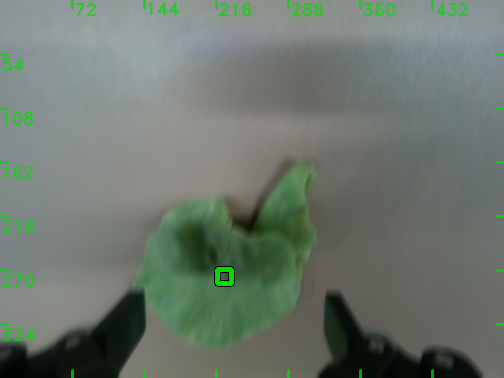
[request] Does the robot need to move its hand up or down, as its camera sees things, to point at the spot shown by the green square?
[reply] The answer is up.
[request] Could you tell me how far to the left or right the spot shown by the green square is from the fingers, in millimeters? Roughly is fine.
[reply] That's 7 mm to the left.
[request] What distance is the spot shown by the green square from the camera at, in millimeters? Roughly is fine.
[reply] The camera is 176 mm from the spot shown by the green square.
